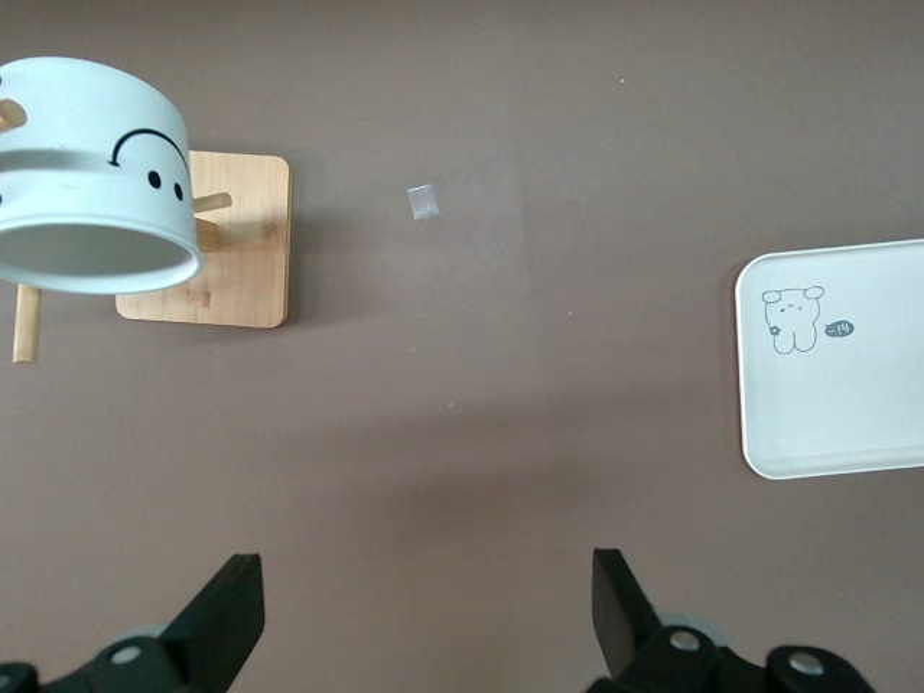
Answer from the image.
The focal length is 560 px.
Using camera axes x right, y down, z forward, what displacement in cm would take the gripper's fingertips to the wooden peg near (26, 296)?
(-22.9, -9.3, 13.7)
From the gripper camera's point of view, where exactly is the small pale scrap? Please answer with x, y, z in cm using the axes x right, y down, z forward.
(-4.2, -14.8, 52.8)
